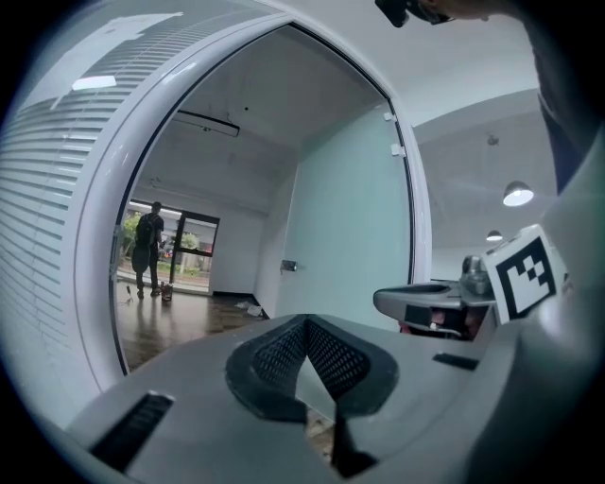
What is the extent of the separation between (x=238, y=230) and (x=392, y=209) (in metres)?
3.256

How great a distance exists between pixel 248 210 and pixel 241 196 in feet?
1.238

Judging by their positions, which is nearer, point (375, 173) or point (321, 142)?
point (375, 173)

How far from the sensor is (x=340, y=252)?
0.815 m

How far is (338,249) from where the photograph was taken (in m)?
0.829

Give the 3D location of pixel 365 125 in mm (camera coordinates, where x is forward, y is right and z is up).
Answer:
(811, 442, 851)

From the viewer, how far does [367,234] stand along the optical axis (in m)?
0.711

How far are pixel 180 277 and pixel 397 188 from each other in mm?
4066

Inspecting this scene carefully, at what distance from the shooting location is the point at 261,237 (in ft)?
11.219

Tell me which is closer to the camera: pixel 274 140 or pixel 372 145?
pixel 372 145

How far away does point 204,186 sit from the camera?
2.662 m

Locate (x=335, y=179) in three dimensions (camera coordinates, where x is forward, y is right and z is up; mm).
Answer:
(942, 218, 449)

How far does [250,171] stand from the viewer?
3152 mm

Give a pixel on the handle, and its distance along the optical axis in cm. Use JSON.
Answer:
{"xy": [289, 267], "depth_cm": 108.8}

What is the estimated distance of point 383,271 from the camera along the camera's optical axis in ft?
2.019

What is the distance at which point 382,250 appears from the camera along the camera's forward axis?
0.637m

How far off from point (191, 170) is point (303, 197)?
3.070 metres

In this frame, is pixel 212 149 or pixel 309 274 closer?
pixel 309 274

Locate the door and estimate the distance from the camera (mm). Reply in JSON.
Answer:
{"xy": [350, 227], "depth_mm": 796}
